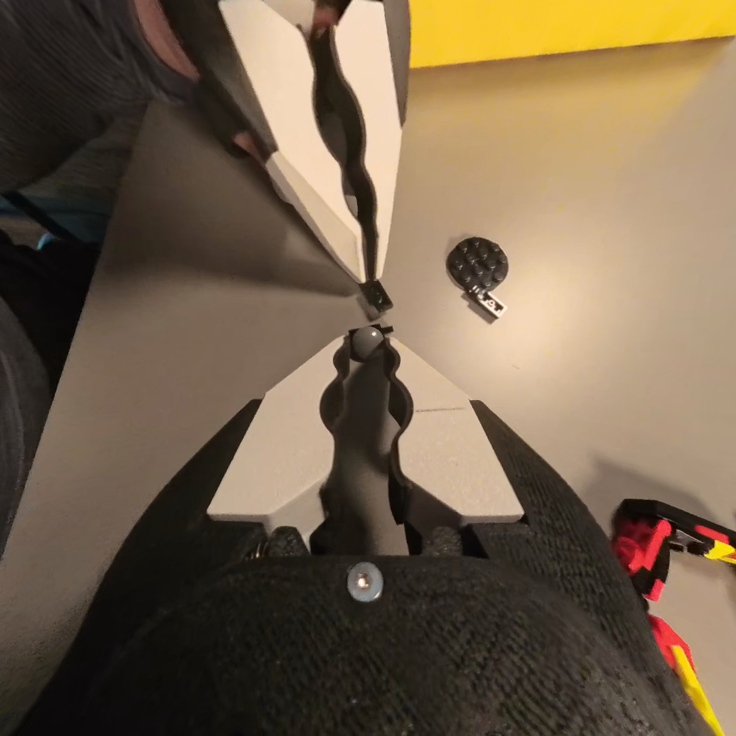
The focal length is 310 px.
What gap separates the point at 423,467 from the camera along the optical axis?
0.243 ft

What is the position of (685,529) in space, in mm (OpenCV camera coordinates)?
(129, 65, 125)

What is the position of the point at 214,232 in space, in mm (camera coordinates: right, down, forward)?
(-83, -73, 168)

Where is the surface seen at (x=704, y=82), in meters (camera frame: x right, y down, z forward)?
(0.237, -0.201, 0.217)

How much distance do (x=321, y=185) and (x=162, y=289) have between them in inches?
3.87

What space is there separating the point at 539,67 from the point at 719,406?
0.241 meters

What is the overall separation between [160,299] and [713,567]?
288 mm

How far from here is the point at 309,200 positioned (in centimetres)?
12.6

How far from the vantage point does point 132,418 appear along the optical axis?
0.141 m

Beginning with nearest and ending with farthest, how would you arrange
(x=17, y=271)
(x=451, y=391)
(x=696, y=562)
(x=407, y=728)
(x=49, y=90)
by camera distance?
(x=407, y=728) → (x=451, y=391) → (x=696, y=562) → (x=49, y=90) → (x=17, y=271)

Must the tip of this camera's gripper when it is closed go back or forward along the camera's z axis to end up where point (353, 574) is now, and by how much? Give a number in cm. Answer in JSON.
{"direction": "back", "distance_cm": 10.1}

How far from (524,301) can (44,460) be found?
24.0 cm

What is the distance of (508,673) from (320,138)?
0.511 ft

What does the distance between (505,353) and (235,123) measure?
15.5 cm

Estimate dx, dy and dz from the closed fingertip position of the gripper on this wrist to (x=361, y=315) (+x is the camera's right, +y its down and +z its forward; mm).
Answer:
(-3, -14, 7)

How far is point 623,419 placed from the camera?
6.05 inches

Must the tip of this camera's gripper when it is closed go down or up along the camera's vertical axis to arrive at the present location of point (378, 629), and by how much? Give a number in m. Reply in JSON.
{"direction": "down", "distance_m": 0.052}

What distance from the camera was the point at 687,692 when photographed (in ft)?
0.342

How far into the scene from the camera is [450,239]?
6.88 inches

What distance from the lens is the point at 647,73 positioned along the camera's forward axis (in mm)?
216

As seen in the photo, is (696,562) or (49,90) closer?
(696,562)

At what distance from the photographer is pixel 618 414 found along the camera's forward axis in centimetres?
15.4

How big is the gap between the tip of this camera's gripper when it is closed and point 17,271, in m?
0.273

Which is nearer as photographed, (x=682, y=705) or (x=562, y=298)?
(x=682, y=705)

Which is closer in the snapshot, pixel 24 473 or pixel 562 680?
pixel 562 680

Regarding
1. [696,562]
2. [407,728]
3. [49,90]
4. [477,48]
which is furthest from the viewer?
[477,48]

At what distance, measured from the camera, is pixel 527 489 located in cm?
6.9
